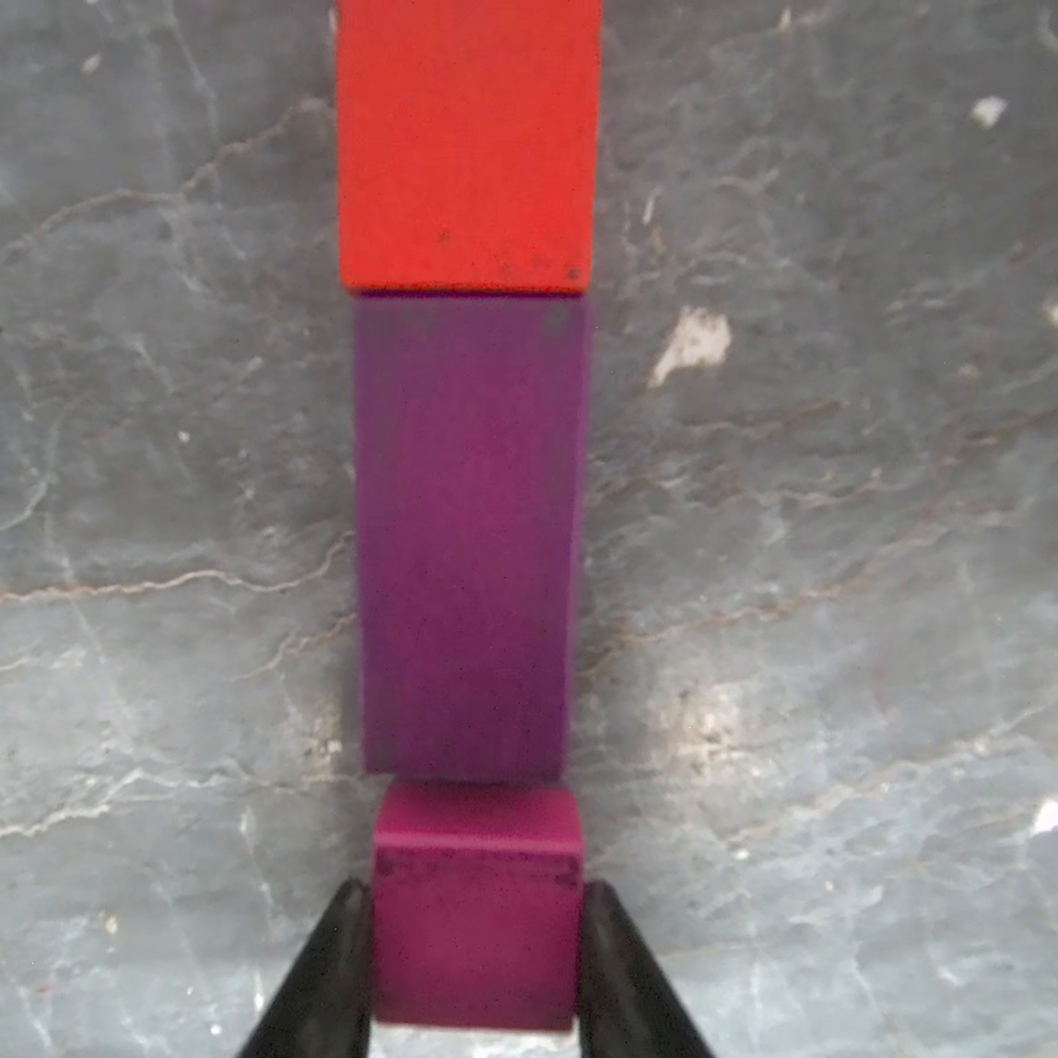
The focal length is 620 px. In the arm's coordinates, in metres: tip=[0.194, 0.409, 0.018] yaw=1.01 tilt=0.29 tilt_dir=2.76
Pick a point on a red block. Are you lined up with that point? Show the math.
Red block: pixel (464, 78)
Going straight down, the gripper lands at: (493, 908)
Error right in the picture ≈ -0.003 m
Error up in the picture ≈ 0.103 m
Picture right, in the arm's axes = (cos(yaw), sin(yaw)) = (cos(1.01), sin(1.01)) = (0.532, 0.847)
Picture up, in the arm's axes = (-sin(yaw), cos(yaw)) = (-0.847, 0.532)
Move = error right * picture right + error up * picture up = -0.003 * (0.532, 0.847) + 0.103 * (-0.847, 0.532) = (-0.089, 0.052) m
Target = tip + move = (0.194, 0.409) + (-0.089, 0.052) = (0.105, 0.461) m
Distance to move = sqrt((-0.089)^2 + 0.052^2) = 0.103 m
Lined up (within 0.02 m)? 0.103 >= 0.02, so no
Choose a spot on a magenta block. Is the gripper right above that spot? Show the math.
Magenta block: pixel (476, 885)
Going straight down, the gripper lands at: (493, 908)
Error right in the picture ≈ -0.002 m
Error up in the picture ≈ 0.013 m
Picture right, in the arm's axes = (cos(yaw), sin(yaw)) = (cos(1.01), sin(1.01)) = (0.532, 0.847)
Picture up, in the arm's axes = (-sin(yaw), cos(yaw)) = (-0.847, 0.532)
Move = error right * picture right + error up * picture up = -0.002 * (0.532, 0.847) + 0.013 * (-0.847, 0.532) = (-0.012, 0.005) m
Target = tip + move = (0.194, 0.409) + (-0.012, 0.005) = (0.182, 0.414) m
Distance to move = sqrt((-0.012)^2 + 0.005^2) = 0.013 m
Lined up (within 0.02 m)? 0.013 < 0.02, so yes
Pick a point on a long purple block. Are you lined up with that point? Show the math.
Long purple block: pixel (470, 366)
Going straight down, the gripper lands at: (493, 908)
Error right in the picture ≈ -0.003 m
Error up in the picture ≈ 0.074 m
Picture right, in the arm's axes = (cos(yaw), sin(yaw)) = (cos(1.01), sin(1.01)) = (0.532, 0.847)
Picture up, in the arm's axes = (-sin(yaw), cos(yaw)) = (-0.847, 0.532)
Move = error right * picture right + error up * picture up = -0.003 * (0.532, 0.847) + 0.074 * (-0.847, 0.532) = (-0.064, 0.037) m
Target = tip + move = (0.194, 0.409) + (-0.064, 0.037) = (0.130, 0.446) m
Distance to move = sqrt((-0.064)^2 + 0.037^2) = 0.074 m
Lined up (within 0.02 m)? 0.074 >= 0.02, so no
